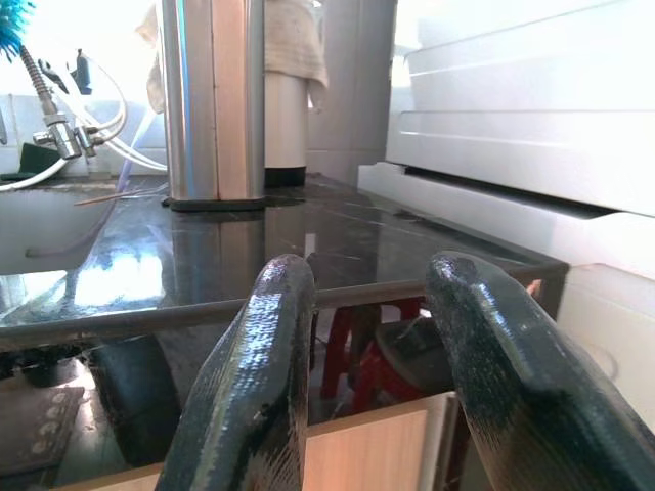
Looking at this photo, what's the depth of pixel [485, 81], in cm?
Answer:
47.8 cm.
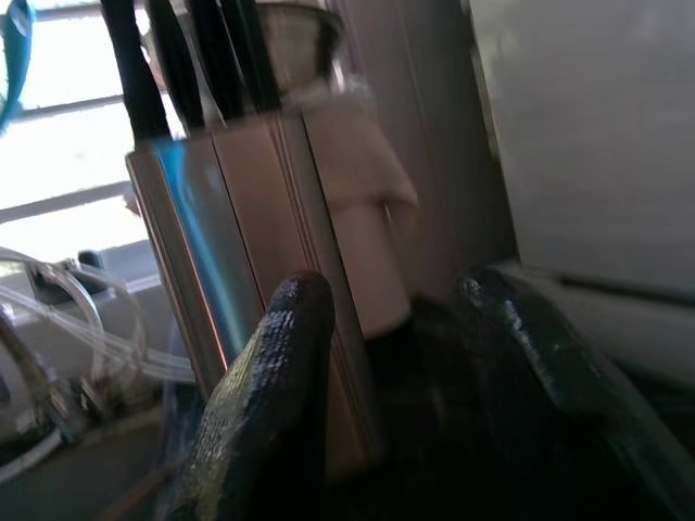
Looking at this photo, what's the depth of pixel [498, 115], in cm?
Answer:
45.9 cm.
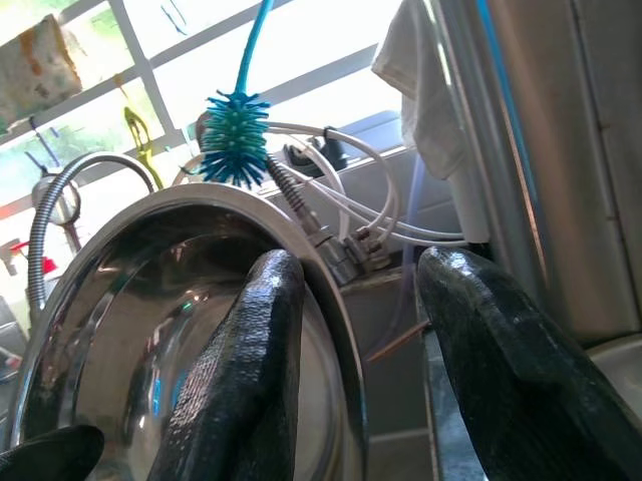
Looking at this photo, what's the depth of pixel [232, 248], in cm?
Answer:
14.9 cm.
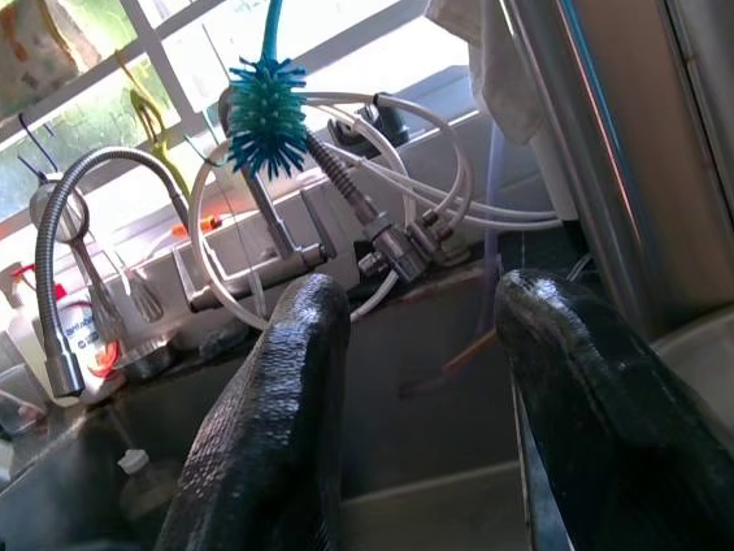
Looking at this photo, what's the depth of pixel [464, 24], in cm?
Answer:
37.8 cm.
